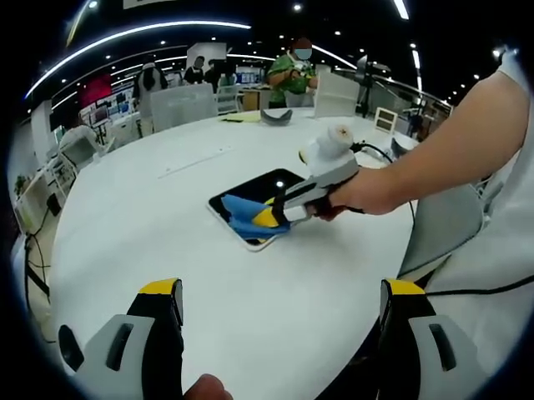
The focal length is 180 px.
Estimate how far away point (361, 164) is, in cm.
57.4
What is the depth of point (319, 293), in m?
0.22
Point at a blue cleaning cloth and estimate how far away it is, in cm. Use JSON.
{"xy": [244, 210], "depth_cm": 28.9}
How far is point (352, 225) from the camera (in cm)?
33.6
